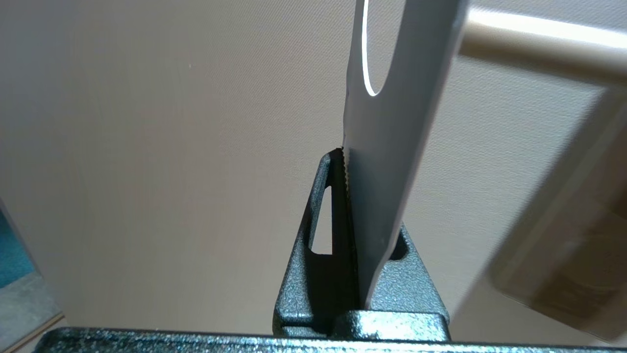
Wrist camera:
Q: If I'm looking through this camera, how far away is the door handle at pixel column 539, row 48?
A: Approximately 0.154 m.
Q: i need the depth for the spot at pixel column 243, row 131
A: Approximately 0.266 m.
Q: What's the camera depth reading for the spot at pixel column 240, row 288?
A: Approximately 0.381 m.
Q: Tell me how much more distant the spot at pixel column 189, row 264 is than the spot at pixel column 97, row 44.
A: Approximately 0.111 m.
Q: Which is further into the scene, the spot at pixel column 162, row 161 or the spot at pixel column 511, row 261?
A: The spot at pixel column 162, row 161.
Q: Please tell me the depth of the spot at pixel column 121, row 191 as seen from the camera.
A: Approximately 0.408 m.
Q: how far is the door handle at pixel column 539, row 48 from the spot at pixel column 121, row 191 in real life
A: Approximately 0.450 m.
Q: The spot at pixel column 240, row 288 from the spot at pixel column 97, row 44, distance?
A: Approximately 0.298 m.
